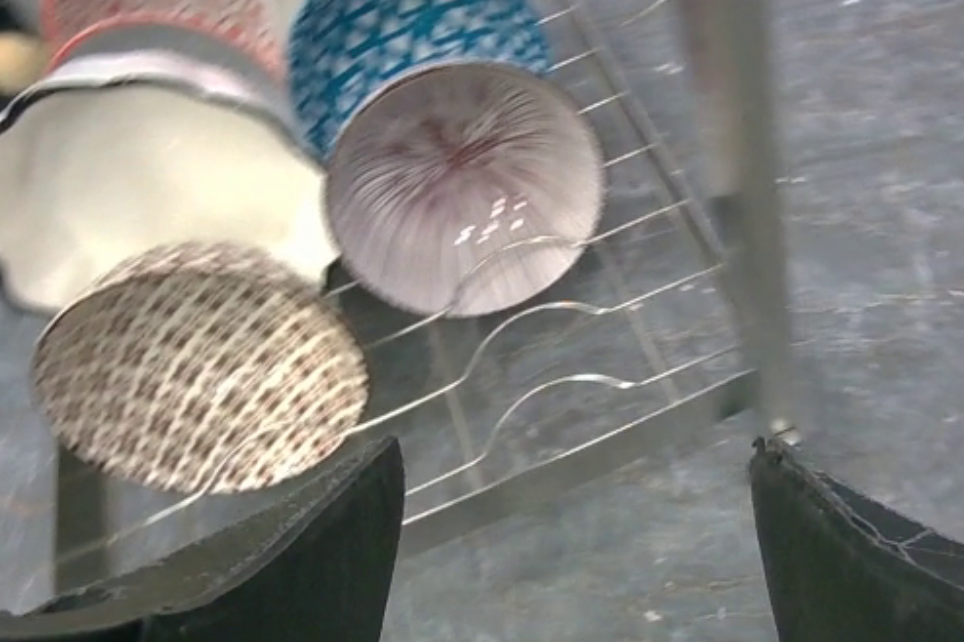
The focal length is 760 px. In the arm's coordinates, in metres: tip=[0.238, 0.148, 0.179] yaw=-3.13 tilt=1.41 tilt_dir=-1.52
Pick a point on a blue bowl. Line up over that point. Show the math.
Blue bowl: at (410, 4)
Where the gripper would land: (688, 632)
Error right in the image ≈ -0.084 m
Error up in the image ≈ 0.237 m
Image right, in the arm's axes = (cos(yaw), sin(yaw)) = (cos(-3.13), sin(-3.13)) = (-1.000, -0.012)
Image up, in the arm's axes = (-sin(yaw), cos(yaw)) = (0.012, -1.000)
Move = error right × image right + error up × image up = -0.084 × (-1.000, -0.012) + 0.237 × (0.012, -1.000) = (0.087, -0.236) m
Target = tip + move = (0.238, 0.148) + (0.087, -0.236) = (0.325, -0.088) m
Length of the move = √(0.087² + (-0.236)²) = 0.252 m
Lined up before moving (within 0.02 m)? 0.252 ≥ 0.02, so no
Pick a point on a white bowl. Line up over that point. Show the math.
White bowl: at (127, 153)
Where the gripper would land: (688, 632)
Error right in the image ≈ -0.204 m
Error up in the image ≈ 0.177 m
Image right, in the arm's axes = (cos(yaw), sin(yaw)) = (cos(-3.13), sin(-3.13)) = (-1.000, -0.012)
Image up, in the arm's axes = (-sin(yaw), cos(yaw)) = (0.012, -1.000)
Move = error right × image right + error up × image up = -0.204 × (-1.000, -0.012) + 0.177 × (0.012, -1.000) = (0.206, -0.175) m
Target = tip + move = (0.238, 0.148) + (0.206, -0.175) = (0.444, -0.027) m
Length of the move = √(0.206² + (-0.175)²) = 0.270 m
Lined up before moving (within 0.02 m)? 0.270 ≥ 0.02, so no
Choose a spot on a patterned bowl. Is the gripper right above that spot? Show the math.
Patterned bowl: at (201, 371)
Where the gripper would land: (688, 632)
Error right in the image ≈ -0.180 m
Error up in the image ≈ 0.095 m
Image right, in the arm's axes = (cos(yaw), sin(yaw)) = (cos(-3.13), sin(-3.13)) = (-1.000, -0.012)
Image up, in the arm's axes = (-sin(yaw), cos(yaw)) = (0.012, -1.000)
Move = error right × image right + error up × image up = -0.180 × (-1.000, -0.012) + 0.095 × (0.012, -1.000) = (0.181, -0.093) m
Target = tip + move = (0.238, 0.148) + (0.181, -0.093) = (0.419, 0.055) m
Length of the move = √(0.181² + (-0.093)²) = 0.203 m
Lined up (within 0.02 m)? 0.203 ≥ 0.02, so no
